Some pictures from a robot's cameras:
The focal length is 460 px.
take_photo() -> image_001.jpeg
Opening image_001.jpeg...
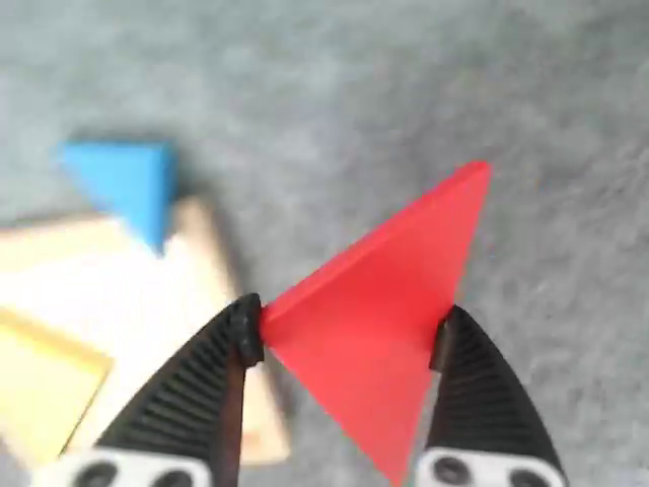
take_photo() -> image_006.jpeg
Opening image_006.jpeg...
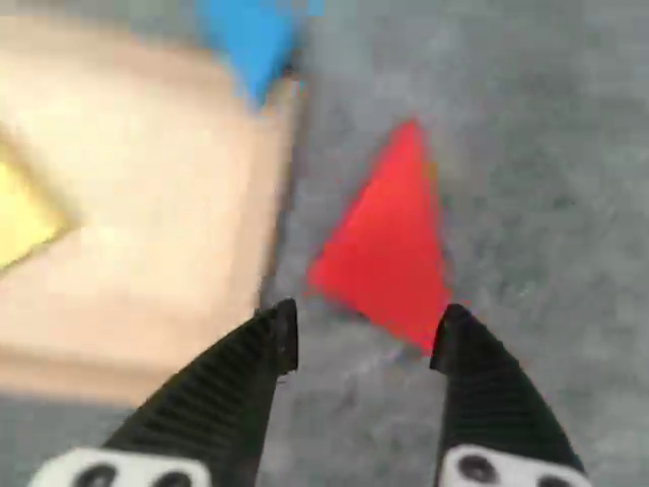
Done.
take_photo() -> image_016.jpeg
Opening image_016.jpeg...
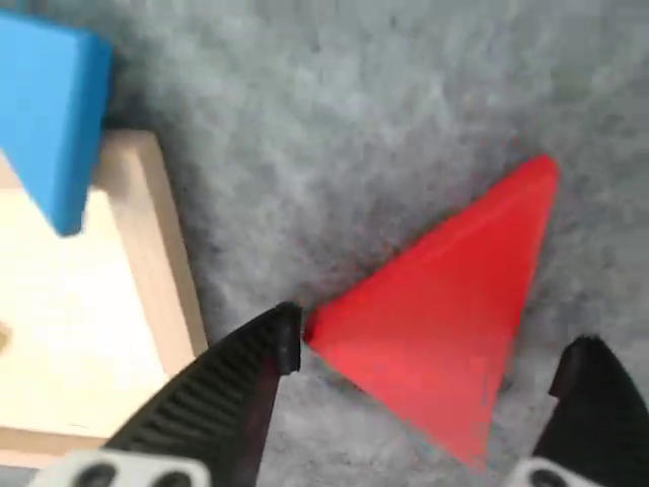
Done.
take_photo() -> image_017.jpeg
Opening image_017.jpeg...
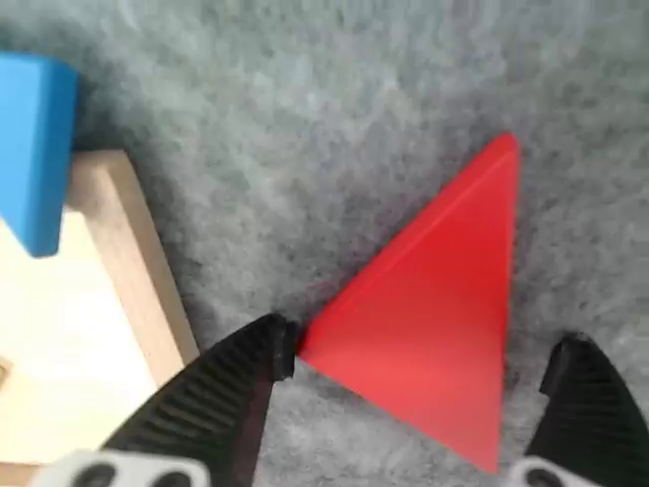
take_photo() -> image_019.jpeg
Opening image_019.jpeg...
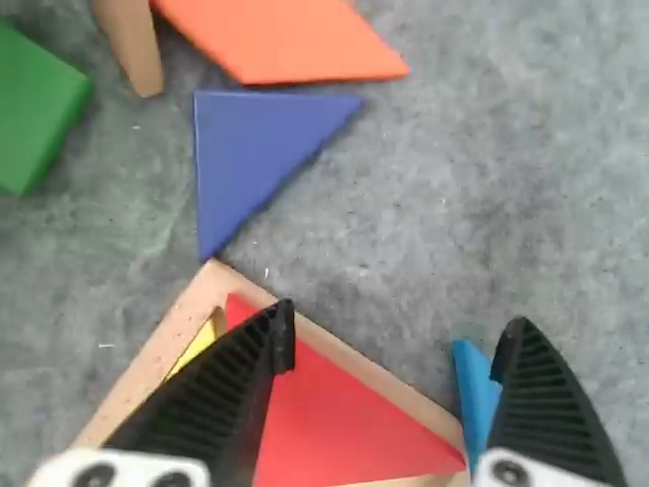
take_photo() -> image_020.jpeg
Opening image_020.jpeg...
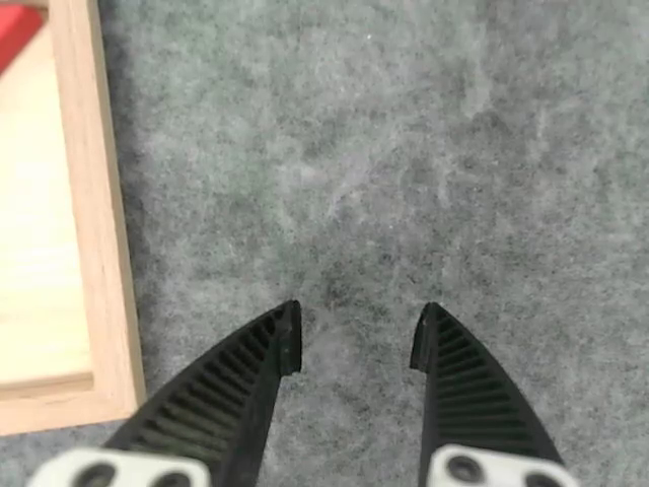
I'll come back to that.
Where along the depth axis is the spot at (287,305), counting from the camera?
11.9 cm
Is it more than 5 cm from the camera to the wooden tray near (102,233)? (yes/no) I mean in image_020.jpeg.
Yes
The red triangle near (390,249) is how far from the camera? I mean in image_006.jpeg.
16.9 cm
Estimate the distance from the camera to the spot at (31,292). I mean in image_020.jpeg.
12.9 cm
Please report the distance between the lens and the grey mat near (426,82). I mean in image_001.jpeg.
12.8 cm
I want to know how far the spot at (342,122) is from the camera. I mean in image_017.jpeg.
8.9 cm
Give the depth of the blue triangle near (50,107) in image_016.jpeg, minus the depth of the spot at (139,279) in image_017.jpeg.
-2.2 cm
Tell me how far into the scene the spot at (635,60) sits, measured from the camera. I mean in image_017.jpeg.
7.9 cm
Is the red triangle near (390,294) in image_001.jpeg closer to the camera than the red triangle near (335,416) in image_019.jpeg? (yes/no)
Yes
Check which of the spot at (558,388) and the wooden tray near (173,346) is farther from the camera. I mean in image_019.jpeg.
The wooden tray near (173,346)
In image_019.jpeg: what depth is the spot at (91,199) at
13.9 cm
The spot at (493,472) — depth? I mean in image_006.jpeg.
7.2 cm
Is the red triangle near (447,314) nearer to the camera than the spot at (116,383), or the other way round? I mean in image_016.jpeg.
The red triangle near (447,314)
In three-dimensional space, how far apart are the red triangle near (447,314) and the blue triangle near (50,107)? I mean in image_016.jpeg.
8.9 cm
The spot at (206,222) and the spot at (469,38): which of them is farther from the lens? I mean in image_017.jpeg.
The spot at (206,222)
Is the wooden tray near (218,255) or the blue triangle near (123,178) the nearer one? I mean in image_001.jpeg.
The blue triangle
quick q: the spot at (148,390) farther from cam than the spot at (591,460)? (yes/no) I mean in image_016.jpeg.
Yes
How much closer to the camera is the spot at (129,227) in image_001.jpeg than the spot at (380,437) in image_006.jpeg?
5.9 cm
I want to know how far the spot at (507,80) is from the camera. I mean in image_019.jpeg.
15.2 cm
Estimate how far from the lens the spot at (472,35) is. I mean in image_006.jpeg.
16.3 cm
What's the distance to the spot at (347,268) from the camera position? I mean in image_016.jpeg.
11.1 cm
